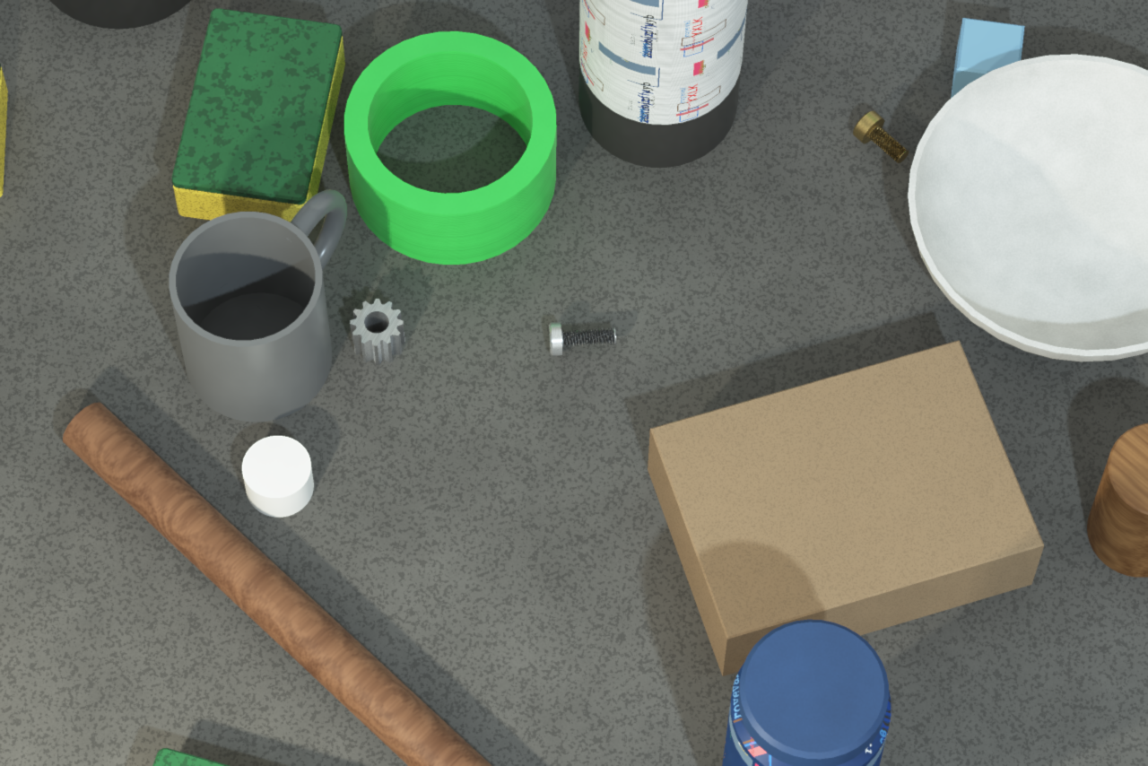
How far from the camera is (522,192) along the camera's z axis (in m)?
1.569

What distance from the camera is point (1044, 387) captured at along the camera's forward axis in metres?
1.577

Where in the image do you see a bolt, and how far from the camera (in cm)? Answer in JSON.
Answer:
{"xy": [879, 135], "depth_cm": 162.3}

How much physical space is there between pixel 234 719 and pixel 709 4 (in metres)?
0.375

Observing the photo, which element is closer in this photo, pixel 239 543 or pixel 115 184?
pixel 239 543

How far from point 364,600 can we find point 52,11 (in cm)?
34.6

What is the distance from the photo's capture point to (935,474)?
4.945 ft

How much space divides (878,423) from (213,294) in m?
0.310

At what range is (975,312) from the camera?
154.3cm

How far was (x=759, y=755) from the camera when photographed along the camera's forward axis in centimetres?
136.0

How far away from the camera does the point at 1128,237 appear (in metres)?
1.607

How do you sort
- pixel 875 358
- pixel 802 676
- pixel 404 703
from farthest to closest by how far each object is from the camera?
pixel 875 358, pixel 404 703, pixel 802 676

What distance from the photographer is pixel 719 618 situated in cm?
147.7

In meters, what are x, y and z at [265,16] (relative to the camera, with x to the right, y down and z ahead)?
(-0.146, -0.173, 1.623)

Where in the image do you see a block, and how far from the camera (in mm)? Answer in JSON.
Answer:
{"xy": [985, 49], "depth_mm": 1623}

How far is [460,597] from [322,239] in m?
0.180

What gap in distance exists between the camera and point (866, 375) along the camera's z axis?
1.529 m

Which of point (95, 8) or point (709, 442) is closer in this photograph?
point (709, 442)

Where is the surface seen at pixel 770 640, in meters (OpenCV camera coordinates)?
(0.078, 0.102, 1.362)
